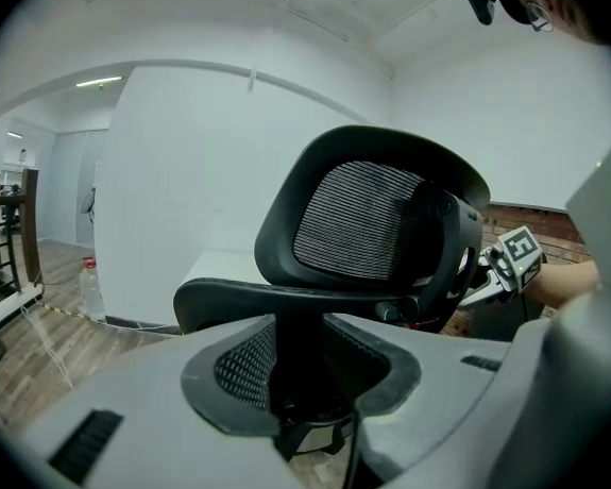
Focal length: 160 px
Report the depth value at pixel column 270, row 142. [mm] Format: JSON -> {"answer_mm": 1046}
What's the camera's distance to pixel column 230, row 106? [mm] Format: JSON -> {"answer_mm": 862}
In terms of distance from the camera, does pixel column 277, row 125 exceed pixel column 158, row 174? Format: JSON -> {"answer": true}
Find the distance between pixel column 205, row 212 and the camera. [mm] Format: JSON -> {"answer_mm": 986}
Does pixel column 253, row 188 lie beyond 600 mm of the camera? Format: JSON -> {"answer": true}
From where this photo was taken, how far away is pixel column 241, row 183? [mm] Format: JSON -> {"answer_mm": 1040}
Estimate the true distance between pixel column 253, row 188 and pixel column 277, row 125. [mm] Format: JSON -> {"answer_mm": 528}
